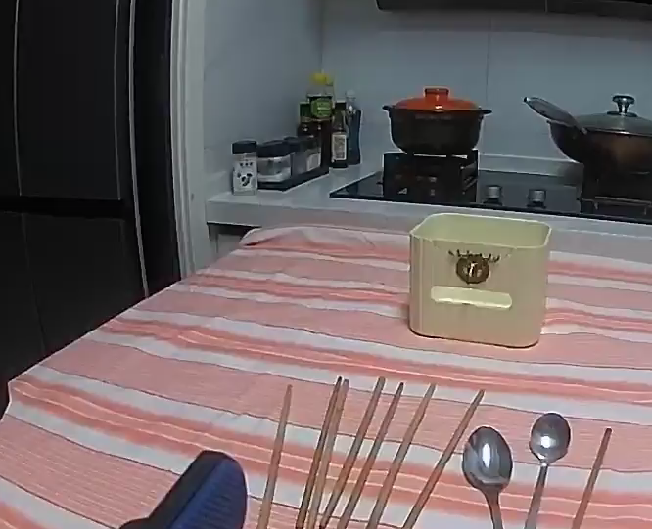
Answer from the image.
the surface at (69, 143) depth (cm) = 133.3
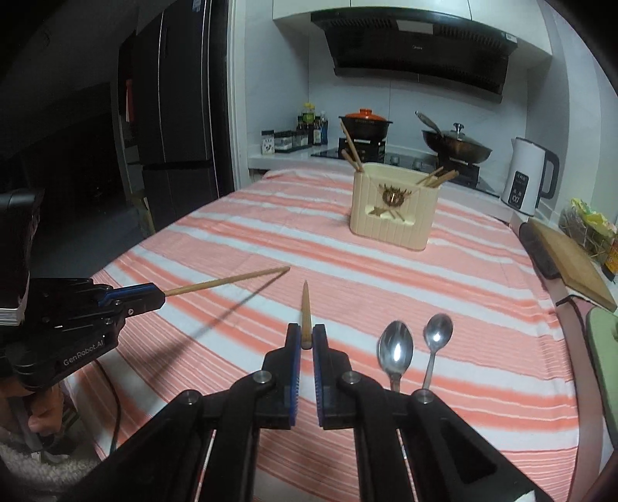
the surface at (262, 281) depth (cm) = 34.5
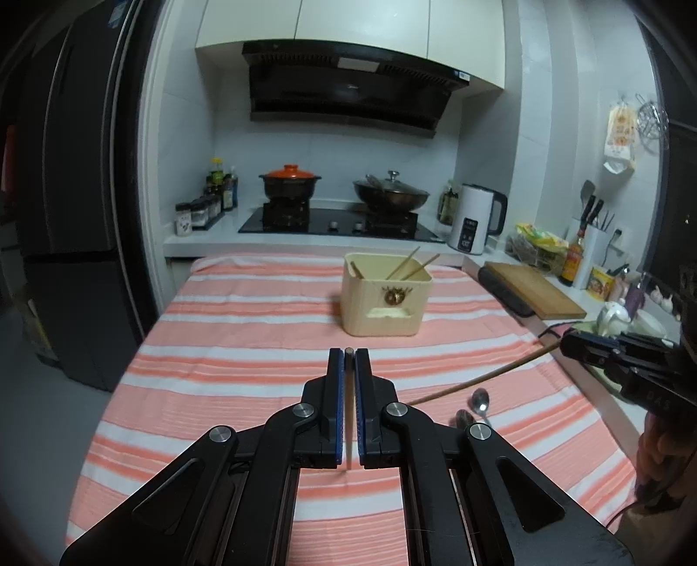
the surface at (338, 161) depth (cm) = 122.3
